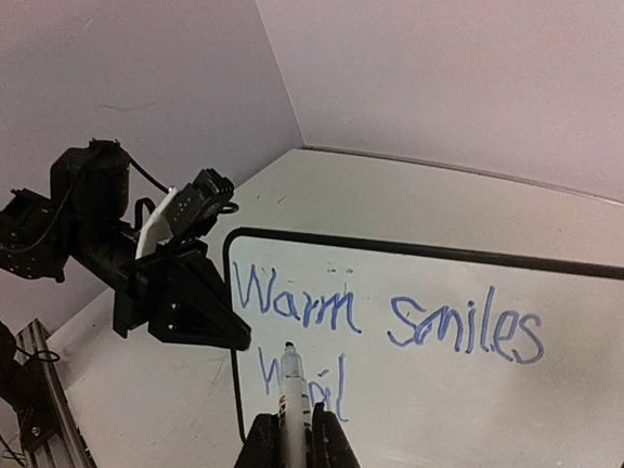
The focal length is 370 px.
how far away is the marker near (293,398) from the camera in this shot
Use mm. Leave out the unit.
108
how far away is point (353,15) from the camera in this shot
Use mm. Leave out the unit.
619
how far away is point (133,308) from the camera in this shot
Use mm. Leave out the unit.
260
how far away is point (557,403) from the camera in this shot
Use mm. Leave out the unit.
161
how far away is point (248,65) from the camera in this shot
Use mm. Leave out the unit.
791
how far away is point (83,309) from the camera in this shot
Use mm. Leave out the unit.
605
